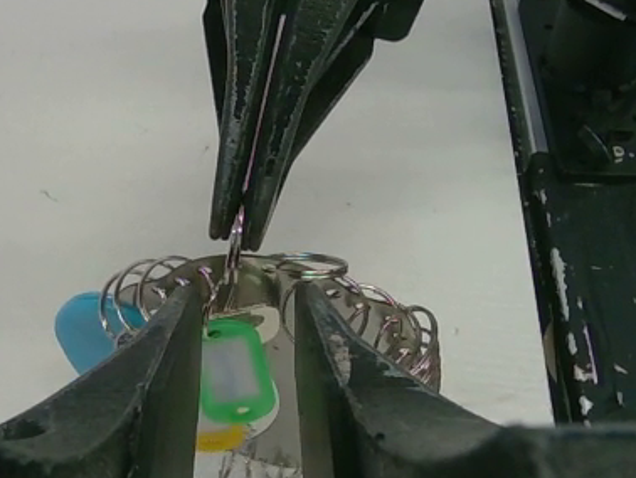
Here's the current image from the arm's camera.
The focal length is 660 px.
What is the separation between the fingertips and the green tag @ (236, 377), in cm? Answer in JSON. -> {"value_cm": 3.4}
